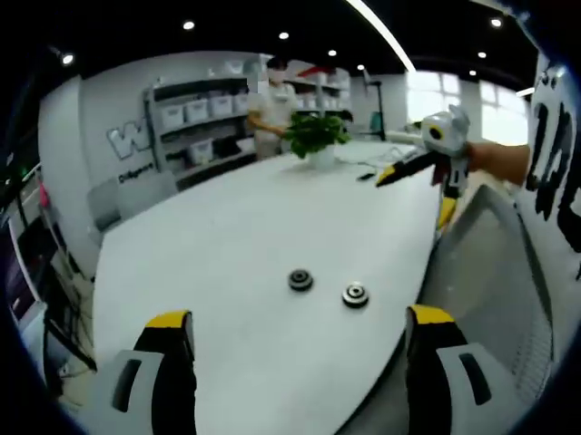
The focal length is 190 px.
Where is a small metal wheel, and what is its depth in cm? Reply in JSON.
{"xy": [300, 278], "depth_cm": 32.3}
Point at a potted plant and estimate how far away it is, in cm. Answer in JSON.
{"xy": [311, 135], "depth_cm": 85.6}
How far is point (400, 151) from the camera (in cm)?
128.4
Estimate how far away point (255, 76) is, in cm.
201.7
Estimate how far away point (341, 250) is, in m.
0.402
